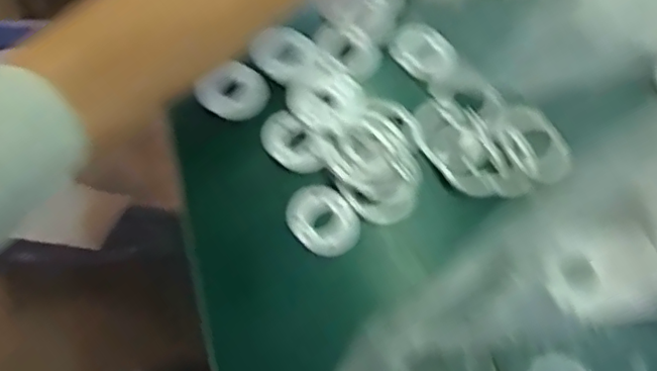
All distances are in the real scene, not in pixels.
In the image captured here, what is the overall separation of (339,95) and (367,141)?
0.147ft

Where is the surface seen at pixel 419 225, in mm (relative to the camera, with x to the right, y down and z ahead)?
(65, 29, 433)

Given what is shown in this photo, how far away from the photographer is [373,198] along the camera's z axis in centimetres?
43.6

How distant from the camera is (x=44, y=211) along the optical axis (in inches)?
40.26

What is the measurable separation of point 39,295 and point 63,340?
9.5 centimetres

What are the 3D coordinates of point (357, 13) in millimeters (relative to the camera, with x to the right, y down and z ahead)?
(24, -141, 495)

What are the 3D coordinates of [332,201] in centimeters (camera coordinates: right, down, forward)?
(0.3, 1.2, 43.7)

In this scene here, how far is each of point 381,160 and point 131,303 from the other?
86.0cm

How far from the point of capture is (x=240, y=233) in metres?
0.464

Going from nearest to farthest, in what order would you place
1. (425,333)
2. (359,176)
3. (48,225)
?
(425,333)
(359,176)
(48,225)

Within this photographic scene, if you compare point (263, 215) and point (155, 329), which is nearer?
point (263, 215)

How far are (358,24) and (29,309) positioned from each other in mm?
949

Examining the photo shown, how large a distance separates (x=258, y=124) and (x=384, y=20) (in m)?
0.138

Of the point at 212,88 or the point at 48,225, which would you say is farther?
the point at 48,225

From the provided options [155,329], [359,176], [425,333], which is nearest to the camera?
[425,333]

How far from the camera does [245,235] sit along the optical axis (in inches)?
18.25

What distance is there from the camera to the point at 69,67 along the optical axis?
12.76 inches

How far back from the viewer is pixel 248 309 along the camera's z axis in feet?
1.471

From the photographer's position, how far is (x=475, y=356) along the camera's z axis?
38.1 cm

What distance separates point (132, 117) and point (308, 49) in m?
0.172

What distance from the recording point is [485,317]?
38.9 centimetres

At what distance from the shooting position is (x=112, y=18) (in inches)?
13.09

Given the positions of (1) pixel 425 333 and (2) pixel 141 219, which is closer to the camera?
(1) pixel 425 333
